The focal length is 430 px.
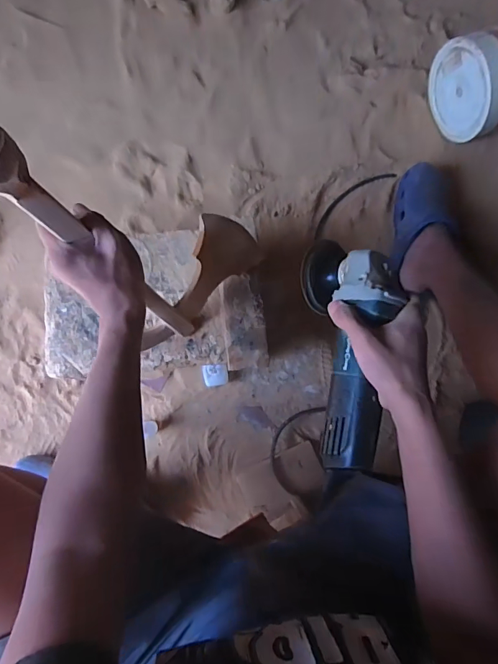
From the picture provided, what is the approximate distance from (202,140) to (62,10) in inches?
15.24

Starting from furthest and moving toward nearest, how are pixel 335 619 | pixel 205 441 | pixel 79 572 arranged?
pixel 205 441 → pixel 335 619 → pixel 79 572

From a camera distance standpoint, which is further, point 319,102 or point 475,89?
point 319,102

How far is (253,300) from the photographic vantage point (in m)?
0.65

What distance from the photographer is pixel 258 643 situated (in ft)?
1.04

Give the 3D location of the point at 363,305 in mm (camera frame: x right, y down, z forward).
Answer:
(125, -29, 478)

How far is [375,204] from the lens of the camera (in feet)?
2.89

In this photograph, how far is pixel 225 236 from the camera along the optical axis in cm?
54.9

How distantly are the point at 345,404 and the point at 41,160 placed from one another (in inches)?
28.13

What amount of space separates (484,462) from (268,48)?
857 mm

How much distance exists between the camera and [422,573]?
0.40 m

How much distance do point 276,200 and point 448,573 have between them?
0.68 meters

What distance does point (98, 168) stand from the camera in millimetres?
817

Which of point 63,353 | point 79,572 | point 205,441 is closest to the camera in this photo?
point 79,572

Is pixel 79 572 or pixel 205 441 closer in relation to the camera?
pixel 79 572

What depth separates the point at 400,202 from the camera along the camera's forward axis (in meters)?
0.85

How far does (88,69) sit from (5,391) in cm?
64.8

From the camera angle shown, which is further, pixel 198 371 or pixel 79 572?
pixel 198 371

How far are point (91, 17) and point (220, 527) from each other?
1024 mm

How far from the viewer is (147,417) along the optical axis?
0.76 meters

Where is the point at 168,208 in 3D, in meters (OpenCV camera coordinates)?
(-0.159, -0.241, 0.837)

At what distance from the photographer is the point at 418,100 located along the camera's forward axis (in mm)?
913

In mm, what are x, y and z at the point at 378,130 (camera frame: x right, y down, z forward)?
(265, -414, 901)
